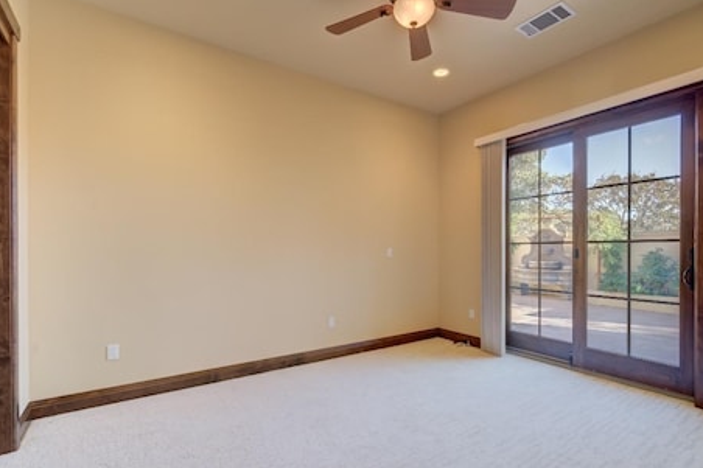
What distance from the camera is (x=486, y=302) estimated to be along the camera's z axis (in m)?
4.35

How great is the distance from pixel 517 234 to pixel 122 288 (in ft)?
13.1

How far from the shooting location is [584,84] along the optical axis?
3611 millimetres

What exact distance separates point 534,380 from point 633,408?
79 centimetres

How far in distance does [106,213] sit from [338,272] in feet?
7.32

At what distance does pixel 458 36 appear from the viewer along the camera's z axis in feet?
10.9

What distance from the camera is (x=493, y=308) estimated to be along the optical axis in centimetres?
426

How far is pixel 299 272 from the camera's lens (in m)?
4.02

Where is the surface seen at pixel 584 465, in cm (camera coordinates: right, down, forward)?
(131, 130, 199)

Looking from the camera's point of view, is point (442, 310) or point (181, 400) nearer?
point (181, 400)

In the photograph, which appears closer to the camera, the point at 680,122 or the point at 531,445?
the point at 531,445

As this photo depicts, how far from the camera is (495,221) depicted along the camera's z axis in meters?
4.30

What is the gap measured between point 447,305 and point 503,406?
7.32ft

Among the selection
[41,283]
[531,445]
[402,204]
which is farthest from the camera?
[402,204]

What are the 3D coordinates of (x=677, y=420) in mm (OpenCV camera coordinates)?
(2310, 1326, 2499)

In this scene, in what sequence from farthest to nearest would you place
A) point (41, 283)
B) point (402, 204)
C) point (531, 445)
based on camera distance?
point (402, 204) > point (41, 283) > point (531, 445)

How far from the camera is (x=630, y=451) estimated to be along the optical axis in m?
2.11

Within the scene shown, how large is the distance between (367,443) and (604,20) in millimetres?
3692

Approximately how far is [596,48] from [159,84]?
3910 mm

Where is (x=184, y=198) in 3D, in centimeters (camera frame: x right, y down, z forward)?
(-145, -29, 341)

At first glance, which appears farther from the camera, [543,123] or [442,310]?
[442,310]

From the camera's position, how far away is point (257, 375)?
11.8 feet

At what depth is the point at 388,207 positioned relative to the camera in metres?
4.76
